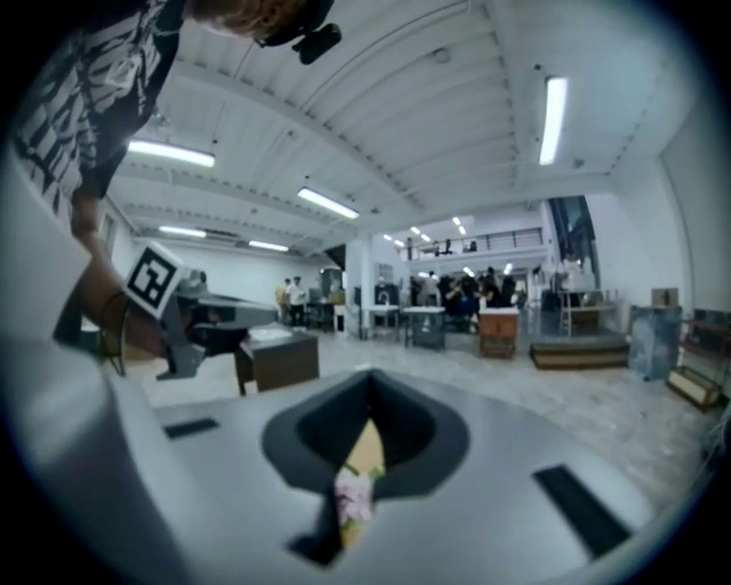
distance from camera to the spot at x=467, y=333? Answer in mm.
I'd estimate 2999mm.
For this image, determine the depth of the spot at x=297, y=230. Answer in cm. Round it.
Somewhere near 447cm.
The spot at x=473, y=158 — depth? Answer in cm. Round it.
About 184cm.
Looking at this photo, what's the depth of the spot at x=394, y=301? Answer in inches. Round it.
Around 167in.
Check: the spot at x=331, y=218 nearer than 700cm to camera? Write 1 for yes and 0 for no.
1
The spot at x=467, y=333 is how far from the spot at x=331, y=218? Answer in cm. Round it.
Roughly 388cm.
